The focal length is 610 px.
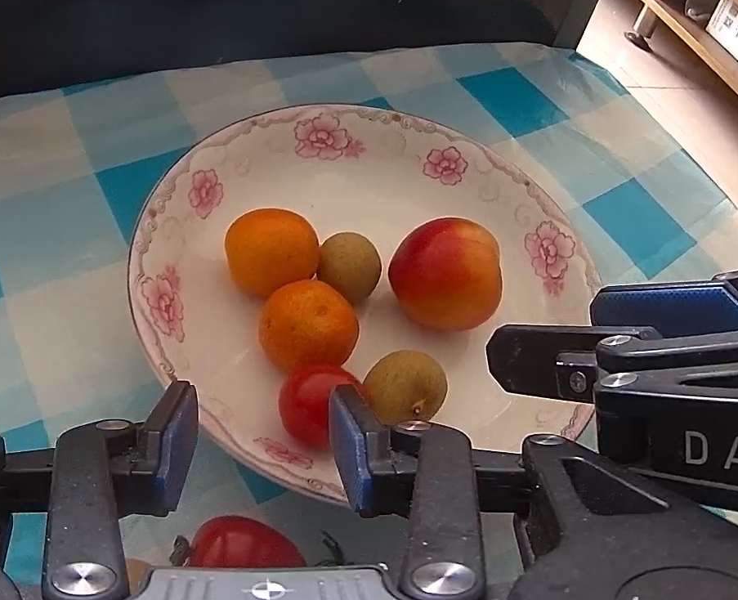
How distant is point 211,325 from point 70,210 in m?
0.091

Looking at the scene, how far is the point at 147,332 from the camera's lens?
18.1cm

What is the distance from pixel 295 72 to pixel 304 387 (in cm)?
20.9

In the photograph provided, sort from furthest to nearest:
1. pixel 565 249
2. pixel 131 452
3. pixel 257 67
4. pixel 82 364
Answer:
pixel 257 67, pixel 565 249, pixel 82 364, pixel 131 452

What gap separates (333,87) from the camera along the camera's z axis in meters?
0.327

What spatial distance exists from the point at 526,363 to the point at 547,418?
0.057m

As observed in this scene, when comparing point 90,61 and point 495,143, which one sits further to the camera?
point 495,143

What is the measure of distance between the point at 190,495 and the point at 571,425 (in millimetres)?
129

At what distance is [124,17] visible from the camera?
0.266 m

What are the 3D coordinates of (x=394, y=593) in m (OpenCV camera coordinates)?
(0.004, 0.034, 0.065)

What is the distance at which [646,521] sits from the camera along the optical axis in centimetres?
7.6

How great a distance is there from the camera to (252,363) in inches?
8.31

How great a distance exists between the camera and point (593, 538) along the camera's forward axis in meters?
0.073

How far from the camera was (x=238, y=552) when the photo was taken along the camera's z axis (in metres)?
0.158

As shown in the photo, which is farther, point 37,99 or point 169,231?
point 37,99

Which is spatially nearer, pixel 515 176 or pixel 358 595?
pixel 358 595

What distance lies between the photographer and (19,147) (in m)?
0.252

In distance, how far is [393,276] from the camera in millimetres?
227

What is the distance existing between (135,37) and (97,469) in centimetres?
26.4

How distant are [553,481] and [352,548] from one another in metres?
0.120

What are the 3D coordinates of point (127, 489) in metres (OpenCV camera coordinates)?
(-0.041, 0.034, 0.097)

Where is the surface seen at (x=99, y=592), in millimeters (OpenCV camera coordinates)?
(-29, 34, 59)

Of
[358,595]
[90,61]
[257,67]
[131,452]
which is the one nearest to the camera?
[358,595]
